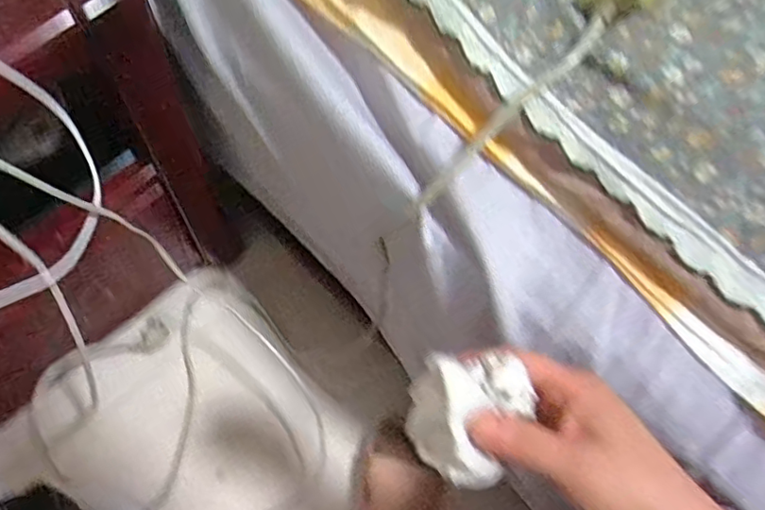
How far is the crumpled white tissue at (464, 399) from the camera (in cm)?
32.6
